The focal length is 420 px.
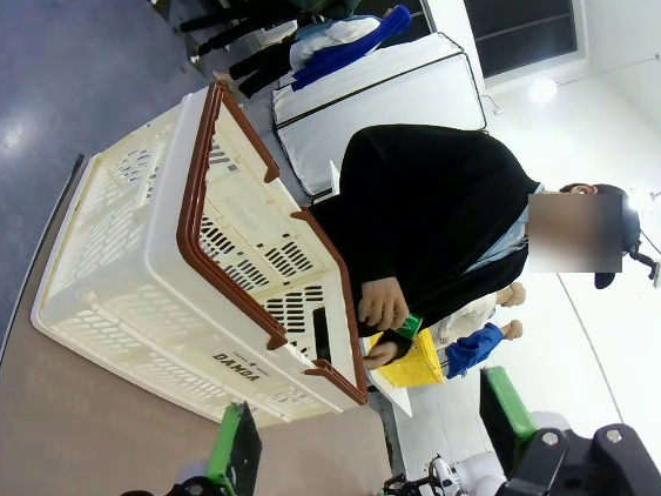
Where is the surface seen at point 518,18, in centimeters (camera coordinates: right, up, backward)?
(207.9, 264.8, -400.5)

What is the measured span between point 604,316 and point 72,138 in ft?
12.31

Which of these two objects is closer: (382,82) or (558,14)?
(382,82)

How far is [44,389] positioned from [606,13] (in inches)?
203.17

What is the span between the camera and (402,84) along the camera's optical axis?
325.7 cm

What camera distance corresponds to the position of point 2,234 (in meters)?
0.87

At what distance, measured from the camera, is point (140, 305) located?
324 millimetres

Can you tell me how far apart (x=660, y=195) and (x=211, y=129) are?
14.039 feet

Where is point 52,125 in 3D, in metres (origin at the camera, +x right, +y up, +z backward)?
(-0.889, 0.403, -1.116)

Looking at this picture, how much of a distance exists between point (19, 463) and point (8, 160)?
3.358 ft

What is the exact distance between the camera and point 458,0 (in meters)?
3.83

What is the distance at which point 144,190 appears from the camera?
0.37 meters

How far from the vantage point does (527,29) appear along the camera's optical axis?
410.5 cm

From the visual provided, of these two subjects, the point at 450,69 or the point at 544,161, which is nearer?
the point at 450,69

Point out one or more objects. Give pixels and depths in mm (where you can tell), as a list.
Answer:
- green can [411, 327]
- Shopping basket [181, 289]: 314 mm

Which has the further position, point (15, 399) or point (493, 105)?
point (493, 105)

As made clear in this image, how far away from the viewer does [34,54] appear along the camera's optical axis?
1062 mm

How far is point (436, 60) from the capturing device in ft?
10.25
